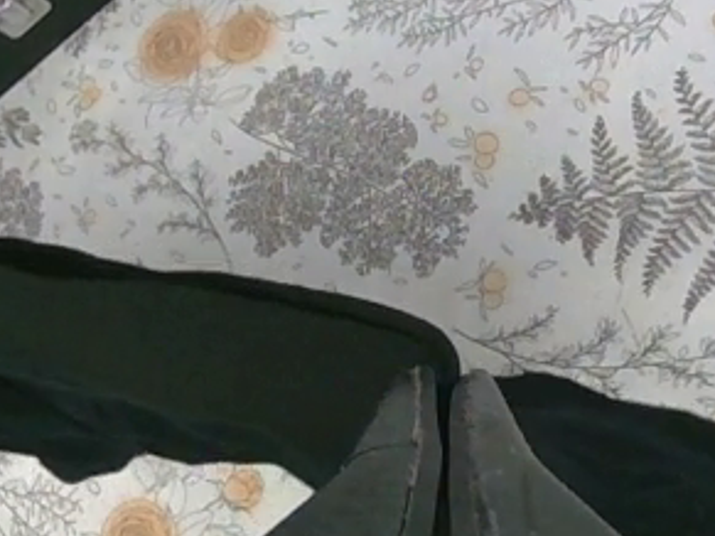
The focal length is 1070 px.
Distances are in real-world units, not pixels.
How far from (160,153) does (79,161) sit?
4.8 cm

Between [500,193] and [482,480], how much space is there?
34.3 cm

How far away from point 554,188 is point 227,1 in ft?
0.65

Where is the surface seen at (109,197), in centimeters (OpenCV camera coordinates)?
(-11.8, -3.4, 52.5)

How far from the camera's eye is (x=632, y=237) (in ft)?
1.33

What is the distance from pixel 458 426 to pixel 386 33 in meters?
0.38

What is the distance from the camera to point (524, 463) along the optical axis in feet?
0.34

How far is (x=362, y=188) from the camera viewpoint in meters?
0.47

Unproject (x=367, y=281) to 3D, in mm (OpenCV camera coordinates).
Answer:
(5, 6, 453)

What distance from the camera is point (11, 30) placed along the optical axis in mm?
542

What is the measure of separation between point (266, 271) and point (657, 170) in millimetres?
175

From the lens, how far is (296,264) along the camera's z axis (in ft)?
1.54

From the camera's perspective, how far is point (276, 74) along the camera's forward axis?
50.1cm

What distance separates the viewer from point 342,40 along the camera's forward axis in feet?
1.61

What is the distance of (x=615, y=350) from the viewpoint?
39.8 cm

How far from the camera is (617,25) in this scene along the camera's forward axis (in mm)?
432

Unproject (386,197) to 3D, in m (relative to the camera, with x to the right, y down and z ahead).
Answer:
(0.014, -0.030, 0.458)

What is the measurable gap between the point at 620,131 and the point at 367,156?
112 millimetres
